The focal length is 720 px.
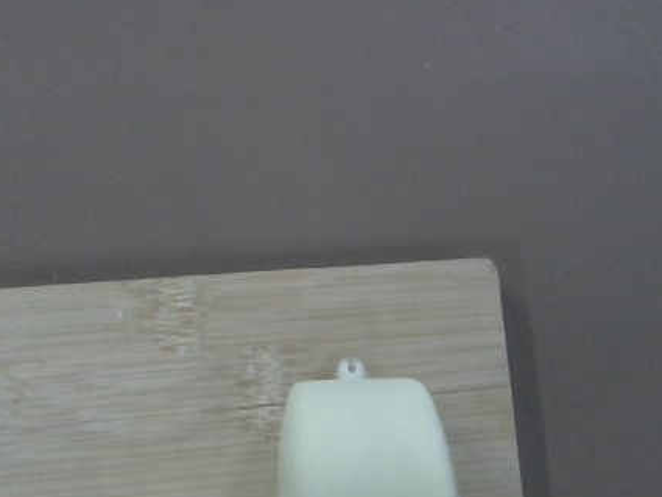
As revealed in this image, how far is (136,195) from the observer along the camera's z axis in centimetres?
20.7

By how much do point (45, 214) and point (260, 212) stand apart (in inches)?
2.35

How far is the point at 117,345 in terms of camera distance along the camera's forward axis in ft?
0.60

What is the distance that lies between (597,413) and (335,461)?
0.308ft

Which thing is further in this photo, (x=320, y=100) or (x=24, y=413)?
(x=320, y=100)

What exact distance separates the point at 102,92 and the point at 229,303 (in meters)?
0.07

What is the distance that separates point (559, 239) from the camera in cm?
21.4

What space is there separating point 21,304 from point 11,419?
0.03 metres

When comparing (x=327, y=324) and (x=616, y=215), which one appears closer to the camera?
(x=327, y=324)

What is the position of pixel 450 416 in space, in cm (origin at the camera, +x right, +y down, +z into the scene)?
(3.1, 4.3, 18.8)

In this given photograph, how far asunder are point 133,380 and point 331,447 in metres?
0.06

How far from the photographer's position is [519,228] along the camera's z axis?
21.4cm

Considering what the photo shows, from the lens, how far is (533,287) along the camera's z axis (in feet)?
0.69

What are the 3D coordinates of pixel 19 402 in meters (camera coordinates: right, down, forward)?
(-0.076, 0.038, 0.180)

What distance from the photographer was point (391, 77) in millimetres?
218

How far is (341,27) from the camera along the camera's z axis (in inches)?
8.63

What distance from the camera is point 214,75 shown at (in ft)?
0.70

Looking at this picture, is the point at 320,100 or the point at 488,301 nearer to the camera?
the point at 488,301

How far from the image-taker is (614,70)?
224 millimetres

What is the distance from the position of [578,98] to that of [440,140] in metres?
0.05

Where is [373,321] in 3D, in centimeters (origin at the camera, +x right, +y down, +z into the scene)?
(1.1, 1.9, 19.0)
